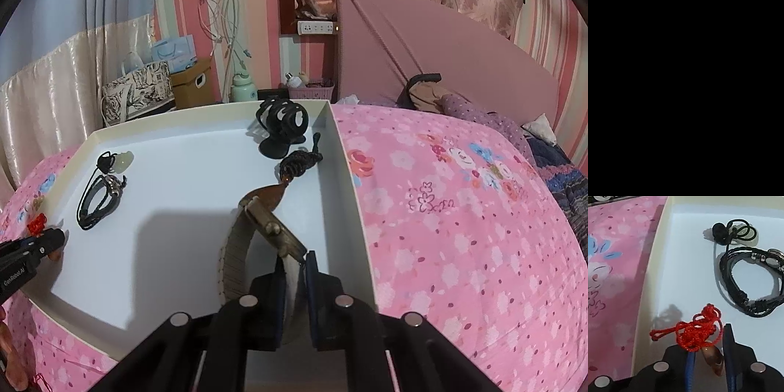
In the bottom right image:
point (679, 370) depth from viewpoint: 81 mm
spatial distance the brown stone pendant at (714, 361) to point (606, 349): 79 mm
camera range to the brown stone pendant at (714, 361): 111 mm
